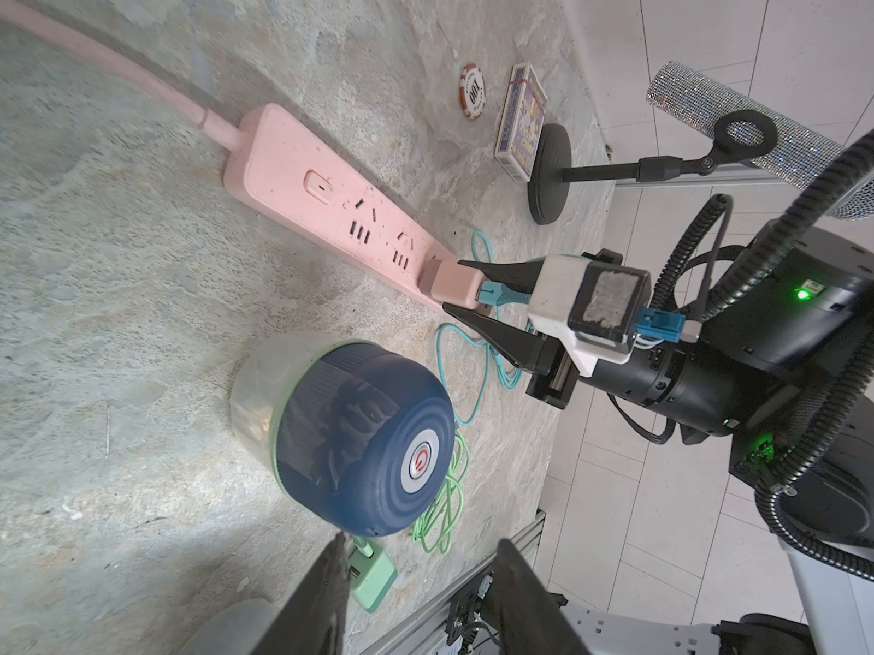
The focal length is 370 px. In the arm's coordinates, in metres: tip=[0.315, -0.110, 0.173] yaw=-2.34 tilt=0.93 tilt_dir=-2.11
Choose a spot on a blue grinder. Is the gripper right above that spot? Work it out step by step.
Blue grinder: at (362, 438)
Where the gripper would land: (175, 393)
Error right in the picture ≈ 0.029 m
Error up in the picture ≈ -0.001 m
Picture right, in the arm's axes = (cos(yaw), sin(yaw)) = (cos(-2.34), sin(-2.34)) = (-0.696, -0.718)
Picture up, in the arm's axes = (-sin(yaw), cos(yaw)) = (0.718, -0.696)
Move = error right × picture right + error up × picture up = 0.029 × (-0.696, -0.718) + (-0.001) × (0.718, -0.696) = (-0.021, -0.020) m
Goal = tip + move = (0.315, -0.110) + (-0.021, -0.020) = (0.294, -0.130) m
Distance to move = √((-0.021)² + (-0.020)²) = 0.029 m
Lined up (within 0.02 m)? 0.029 ≥ 0.02, so no
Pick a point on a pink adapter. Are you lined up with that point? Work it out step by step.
Pink adapter: at (446, 281)
Where the gripper would land: (175, 393)
Error right in the picture ≈ 0.172 m
Error up in the picture ≈ 0.038 m
Picture right, in the arm's axes = (cos(yaw), sin(yaw)) = (cos(-2.34), sin(-2.34)) = (-0.696, -0.718)
Picture up, in the arm's axes = (-sin(yaw), cos(yaw)) = (0.718, -0.696)
Move = error right × picture right + error up × picture up = 0.172 × (-0.696, -0.718) + 0.038 × (0.718, -0.696) = (-0.092, -0.150) m
Goal = tip + move = (0.315, -0.110) + (-0.092, -0.150) = (0.223, -0.260) m
Distance to move = √((-0.092)² + (-0.150)²) = 0.176 m
Lined up (within 0.02 m)? 0.176 ≥ 0.02, so no
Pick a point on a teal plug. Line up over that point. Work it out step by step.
Teal plug: at (497, 295)
Where the gripper would land: (175, 393)
Error right in the picture ≈ 0.191 m
Error up in the picture ≈ 0.030 m
Picture right, in the arm's axes = (cos(yaw), sin(yaw)) = (cos(-2.34), sin(-2.34)) = (-0.696, -0.718)
Picture up, in the arm's axes = (-sin(yaw), cos(yaw)) = (0.718, -0.696)
Move = error right × picture right + error up × picture up = 0.191 × (-0.696, -0.718) + 0.030 × (0.718, -0.696) = (-0.111, -0.158) m
Goal = tip + move = (0.315, -0.110) + (-0.111, -0.158) = (0.204, -0.268) m
Distance to move = √((-0.111)² + (-0.158)²) = 0.193 m
Already lined up (within 0.02 m)? 0.193 ≥ 0.02, so no
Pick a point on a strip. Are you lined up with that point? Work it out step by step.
Strip: at (322, 192)
Where the gripper would land: (175, 393)
Error right in the picture ≈ 0.076 m
Error up in the picture ≈ 0.093 m
Picture right, in the arm's axes = (cos(yaw), sin(yaw)) = (cos(-2.34), sin(-2.34)) = (-0.696, -0.718)
Picture up, in the arm's axes = (-sin(yaw), cos(yaw)) = (0.718, -0.696)
Move = error right × picture right + error up × picture up = 0.076 × (-0.696, -0.718) + 0.093 × (0.718, -0.696) = (0.014, -0.119) m
Goal = tip + move = (0.315, -0.110) + (0.014, -0.119) = (0.329, -0.229) m
Distance to move = √(0.014² + (-0.119)²) = 0.120 m
Lined up (within 0.02 m)? 0.120 ≥ 0.02, so no
